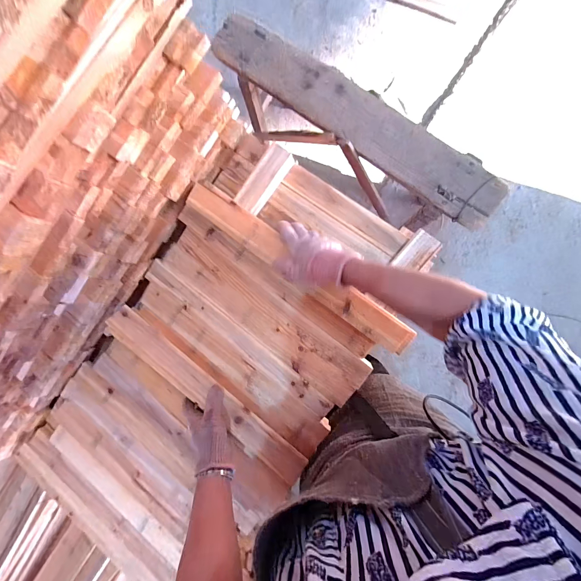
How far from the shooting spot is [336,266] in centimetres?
42.0

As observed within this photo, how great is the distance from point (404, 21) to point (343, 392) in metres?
1.663

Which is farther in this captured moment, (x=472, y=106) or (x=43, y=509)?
(x=472, y=106)

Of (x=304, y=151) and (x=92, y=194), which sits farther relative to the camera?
(x=304, y=151)

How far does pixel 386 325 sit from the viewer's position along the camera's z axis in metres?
0.480

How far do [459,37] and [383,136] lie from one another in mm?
959

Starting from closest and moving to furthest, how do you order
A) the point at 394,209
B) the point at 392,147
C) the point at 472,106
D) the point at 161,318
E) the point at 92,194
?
the point at 92,194
the point at 161,318
the point at 392,147
the point at 394,209
the point at 472,106

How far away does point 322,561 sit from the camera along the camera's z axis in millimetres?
177

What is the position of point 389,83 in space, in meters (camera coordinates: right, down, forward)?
(0.451, -0.944, 1.246)

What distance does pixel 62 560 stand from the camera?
87.1cm

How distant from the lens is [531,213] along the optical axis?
118.0 centimetres

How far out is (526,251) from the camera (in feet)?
3.897

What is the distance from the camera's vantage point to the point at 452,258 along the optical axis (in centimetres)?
122.8

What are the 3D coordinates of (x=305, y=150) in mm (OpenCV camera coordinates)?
(69, -668, 1297)

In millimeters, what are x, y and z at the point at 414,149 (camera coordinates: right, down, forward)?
(362, -413, 798)

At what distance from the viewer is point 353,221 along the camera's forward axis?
58.9 cm

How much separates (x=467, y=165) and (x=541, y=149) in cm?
117.6

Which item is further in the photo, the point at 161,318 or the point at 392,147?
the point at 392,147

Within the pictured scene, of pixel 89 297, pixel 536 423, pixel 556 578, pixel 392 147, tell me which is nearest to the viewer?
pixel 556 578

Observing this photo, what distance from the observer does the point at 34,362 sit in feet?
1.906

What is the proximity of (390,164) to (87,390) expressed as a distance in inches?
38.93

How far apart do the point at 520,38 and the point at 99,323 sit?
88.46 inches

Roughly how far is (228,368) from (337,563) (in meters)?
0.446
